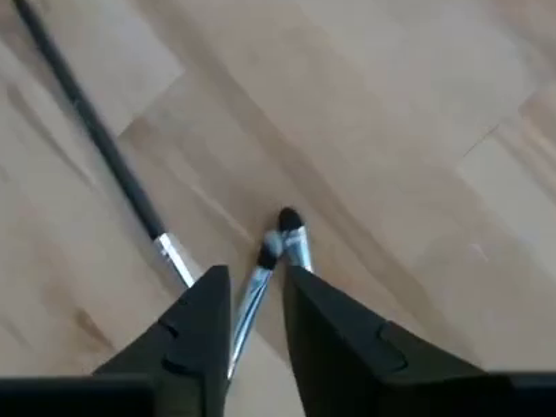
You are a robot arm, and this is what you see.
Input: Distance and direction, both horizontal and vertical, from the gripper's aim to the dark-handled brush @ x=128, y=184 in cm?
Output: left by 4 centimeters, then up by 1 centimeter
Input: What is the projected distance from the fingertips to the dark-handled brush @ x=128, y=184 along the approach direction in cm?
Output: 6 centimeters
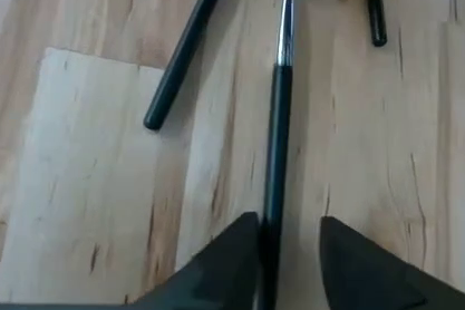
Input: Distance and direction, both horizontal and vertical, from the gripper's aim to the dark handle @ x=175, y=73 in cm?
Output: left by 3 centimeters, then up by 5 centimeters
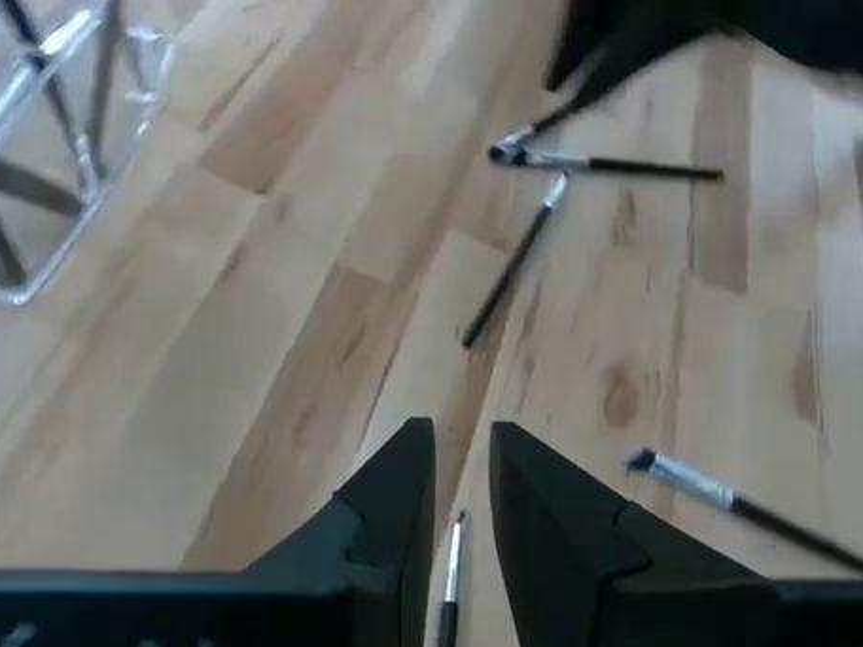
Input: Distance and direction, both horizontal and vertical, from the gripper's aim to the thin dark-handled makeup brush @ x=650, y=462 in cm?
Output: right by 10 centimeters, then down by 9 centimeters
